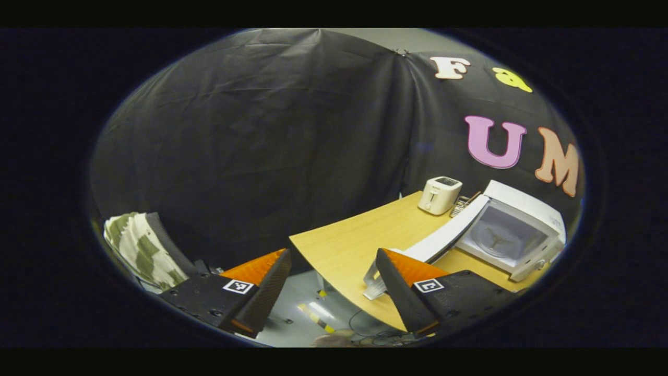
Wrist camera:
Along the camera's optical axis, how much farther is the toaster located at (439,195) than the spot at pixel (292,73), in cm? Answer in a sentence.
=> The camera's distance to the toaster located at (439,195) is greater than its distance to the spot at pixel (292,73) by 13.3 centimetres.
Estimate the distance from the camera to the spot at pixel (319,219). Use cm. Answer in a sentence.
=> Relative to the camera, the spot at pixel (319,219) sits at a depth of 73.4 centimetres.
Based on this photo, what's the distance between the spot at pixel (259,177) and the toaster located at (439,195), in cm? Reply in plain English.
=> Straight-line distance, the spot at pixel (259,177) to the toaster located at (439,195): 66.6 centimetres.
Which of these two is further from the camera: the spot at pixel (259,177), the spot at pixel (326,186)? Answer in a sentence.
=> Of the spot at pixel (259,177) and the spot at pixel (326,186), the one farther from the camera is the spot at pixel (326,186).
